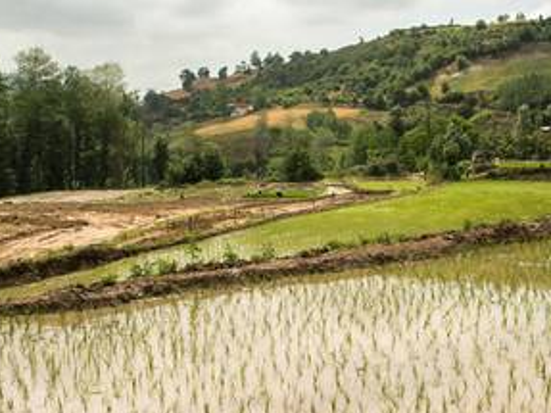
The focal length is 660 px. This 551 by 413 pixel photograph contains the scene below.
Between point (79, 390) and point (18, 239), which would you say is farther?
point (18, 239)

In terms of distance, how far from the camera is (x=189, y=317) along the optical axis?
44.5 feet

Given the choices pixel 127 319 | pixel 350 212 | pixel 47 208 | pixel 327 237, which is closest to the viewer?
pixel 127 319

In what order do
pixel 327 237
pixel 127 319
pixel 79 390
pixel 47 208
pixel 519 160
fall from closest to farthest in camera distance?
1. pixel 79 390
2. pixel 127 319
3. pixel 327 237
4. pixel 47 208
5. pixel 519 160

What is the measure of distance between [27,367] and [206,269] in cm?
812

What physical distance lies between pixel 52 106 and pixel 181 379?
66829 mm

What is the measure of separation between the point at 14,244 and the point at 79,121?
4894cm

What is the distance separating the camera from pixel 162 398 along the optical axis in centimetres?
887

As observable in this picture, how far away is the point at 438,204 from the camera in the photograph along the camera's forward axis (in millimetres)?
31250

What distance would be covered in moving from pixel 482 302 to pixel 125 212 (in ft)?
91.7

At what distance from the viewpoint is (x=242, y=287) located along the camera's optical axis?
17.1 m

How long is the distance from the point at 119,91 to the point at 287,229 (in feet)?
186

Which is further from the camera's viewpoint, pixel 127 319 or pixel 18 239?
pixel 18 239

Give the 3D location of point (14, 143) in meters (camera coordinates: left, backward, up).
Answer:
(25.81, -69.44, 6.12)

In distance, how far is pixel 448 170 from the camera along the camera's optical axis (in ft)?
174

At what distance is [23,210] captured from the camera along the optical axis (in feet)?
134

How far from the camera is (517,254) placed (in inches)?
790

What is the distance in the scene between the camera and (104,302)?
1534 cm

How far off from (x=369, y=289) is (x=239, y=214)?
1949 cm

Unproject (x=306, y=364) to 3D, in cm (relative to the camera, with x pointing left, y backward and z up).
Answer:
(-49, -1024, -248)

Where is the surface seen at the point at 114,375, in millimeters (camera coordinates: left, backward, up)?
(2371, -9908, -2521)

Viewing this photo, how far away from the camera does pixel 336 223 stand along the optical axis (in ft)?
89.3

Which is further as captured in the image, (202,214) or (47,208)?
(47,208)
